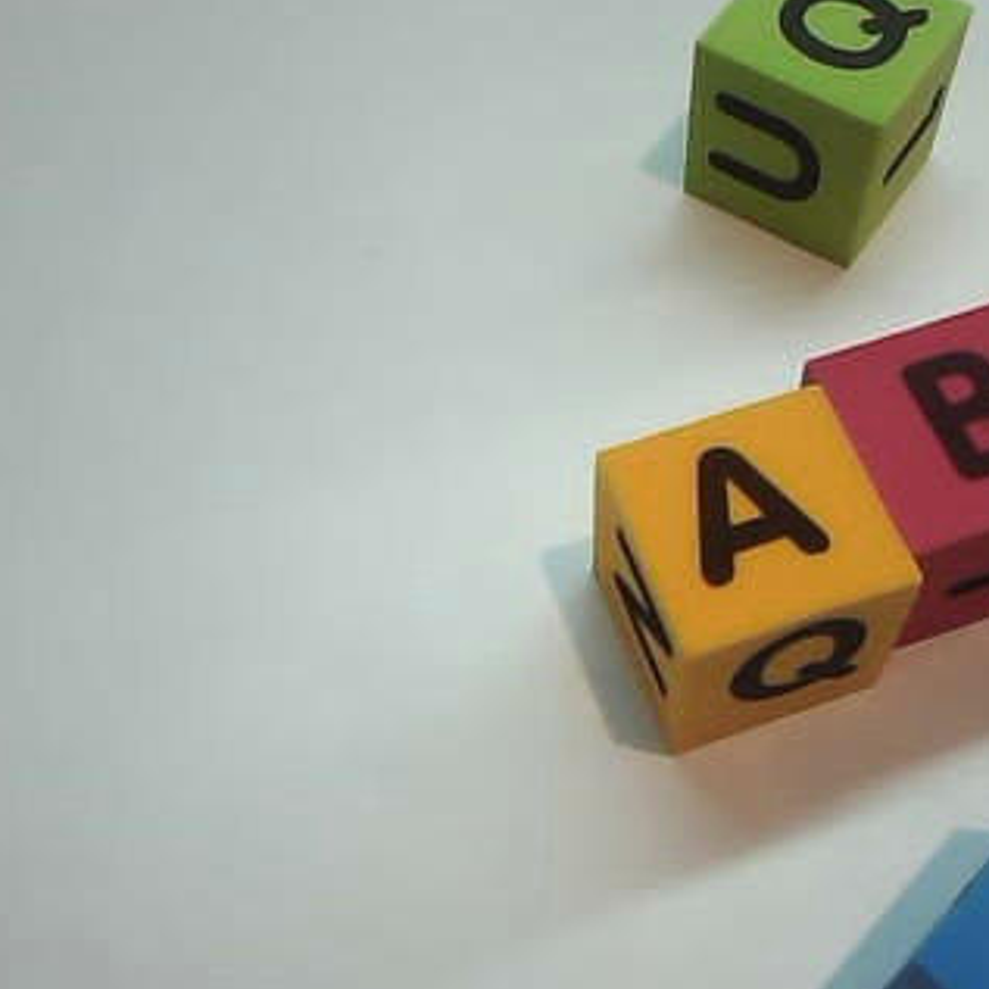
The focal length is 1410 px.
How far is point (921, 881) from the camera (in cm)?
29.2
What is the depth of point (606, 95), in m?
0.403
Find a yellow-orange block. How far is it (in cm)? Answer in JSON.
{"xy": [756, 575], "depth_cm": 27.0}
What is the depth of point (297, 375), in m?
0.351
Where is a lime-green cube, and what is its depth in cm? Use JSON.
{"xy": [828, 63], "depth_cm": 34.1}
